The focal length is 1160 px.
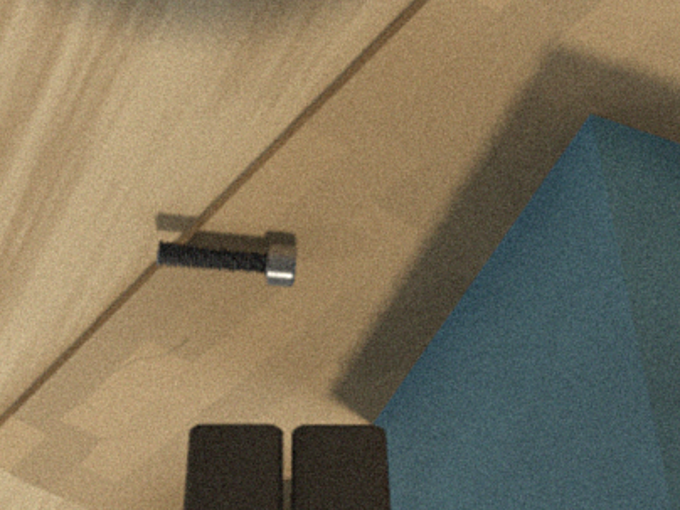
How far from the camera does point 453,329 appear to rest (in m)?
0.218

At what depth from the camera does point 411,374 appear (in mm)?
233

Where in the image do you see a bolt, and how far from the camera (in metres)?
(234, 260), 0.205 metres

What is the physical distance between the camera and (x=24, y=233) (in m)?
0.214

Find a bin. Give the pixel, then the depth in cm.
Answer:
(658,409), 14.6 cm

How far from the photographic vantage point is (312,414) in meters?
0.246

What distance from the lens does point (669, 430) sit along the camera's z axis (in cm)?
14.5

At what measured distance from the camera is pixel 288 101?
7.46 inches

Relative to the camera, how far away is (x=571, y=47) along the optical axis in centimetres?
17.7
